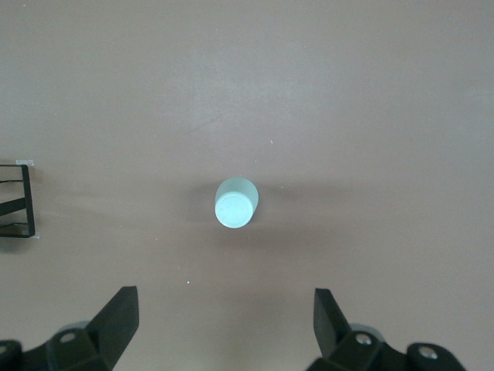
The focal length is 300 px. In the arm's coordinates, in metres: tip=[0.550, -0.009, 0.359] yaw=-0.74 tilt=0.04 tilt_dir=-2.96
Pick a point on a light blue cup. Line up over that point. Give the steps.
Light blue cup: at (237, 196)
Where the gripper would land: (244, 199)
Offset right in the image ≈ -0.010 m
Offset up in the image ≈ 0.005 m
Image right, in the arm's axes = (cos(yaw), sin(yaw)) = (cos(-0.74), sin(-0.74)) = (0.738, -0.674)
Image up, in the arm's axes = (-sin(yaw), cos(yaw)) = (0.674, 0.738)
Move = offset right × image right + offset up × image up = -0.010 × (0.738, -0.674) + 0.005 × (0.674, 0.738) = (-0.004, 0.010) m
New position = tip + move = (0.550, -0.009) + (-0.004, 0.010) = (0.546, 0.001) m
Distance to move = √((-0.004)² + 0.010²) = 0.011 m
Already lined up (within 0.02 m)? 0.011 < 0.02, so yes
